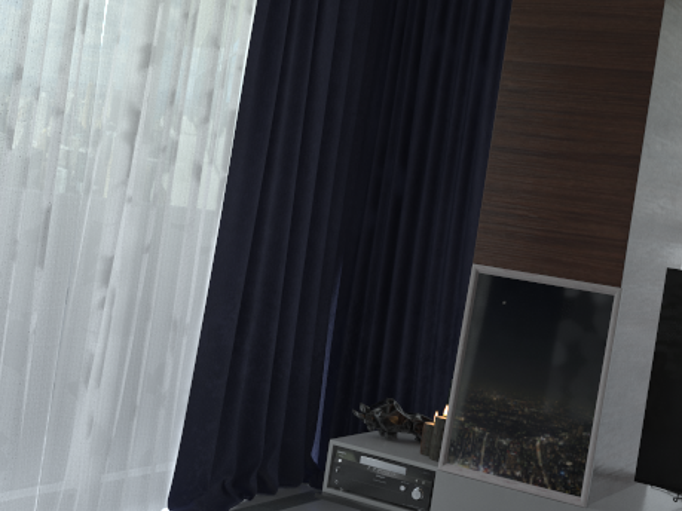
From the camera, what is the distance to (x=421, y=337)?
6.10 m

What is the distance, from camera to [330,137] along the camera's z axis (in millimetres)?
5960

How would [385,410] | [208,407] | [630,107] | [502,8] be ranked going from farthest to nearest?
[502,8]
[208,407]
[385,410]
[630,107]

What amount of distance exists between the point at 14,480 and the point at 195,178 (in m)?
1.36

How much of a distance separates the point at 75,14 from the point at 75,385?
4.28ft

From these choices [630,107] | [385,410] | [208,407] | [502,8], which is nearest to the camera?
[630,107]

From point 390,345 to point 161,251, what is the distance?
1584mm

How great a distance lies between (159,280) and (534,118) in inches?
61.2

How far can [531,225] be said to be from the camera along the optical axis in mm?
4433

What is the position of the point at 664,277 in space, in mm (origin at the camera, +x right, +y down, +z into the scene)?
(1133, 73, 4802)

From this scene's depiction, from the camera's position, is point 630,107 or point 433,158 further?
point 433,158

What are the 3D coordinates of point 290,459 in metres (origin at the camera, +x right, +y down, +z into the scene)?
(-0.24, 0.94, 6.11)

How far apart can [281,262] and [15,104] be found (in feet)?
6.22

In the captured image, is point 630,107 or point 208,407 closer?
point 630,107

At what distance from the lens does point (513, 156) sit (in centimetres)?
447

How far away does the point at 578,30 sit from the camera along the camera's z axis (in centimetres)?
438

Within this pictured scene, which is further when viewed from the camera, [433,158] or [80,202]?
[433,158]

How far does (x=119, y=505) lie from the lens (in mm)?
4916

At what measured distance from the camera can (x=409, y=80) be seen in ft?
20.2

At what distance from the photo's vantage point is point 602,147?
434 centimetres

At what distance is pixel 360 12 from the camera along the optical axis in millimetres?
6087

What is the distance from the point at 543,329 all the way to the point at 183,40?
1653 millimetres

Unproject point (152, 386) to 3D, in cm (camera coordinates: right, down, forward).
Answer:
(-73, 51, 504)
